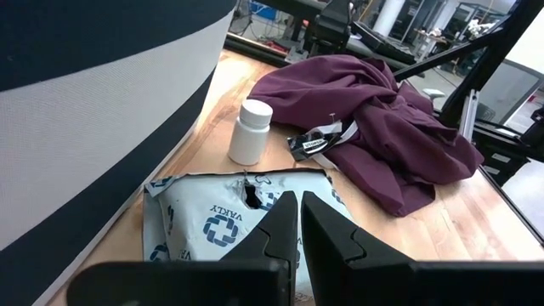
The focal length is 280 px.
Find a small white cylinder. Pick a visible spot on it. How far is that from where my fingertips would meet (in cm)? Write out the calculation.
Where the fingertips would meet: at (299, 203), depth ≈ 11.0 cm
Small white cylinder: at (252, 126), depth ≈ 30.4 cm
Forward = object depth − fingertip depth = 30.4 − 11.0 = 19.4 cm
Right of the fingertips ≈ -3.5 cm
Down from the fingertips ≈ -5.1 cm
Distance = √(forward² + right² + down²) = √(19.4² + (-3.5)² + (-5.1)²) = 20.4 cm
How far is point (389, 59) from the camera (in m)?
0.99
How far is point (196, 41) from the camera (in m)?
0.19
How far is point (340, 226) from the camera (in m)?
0.07
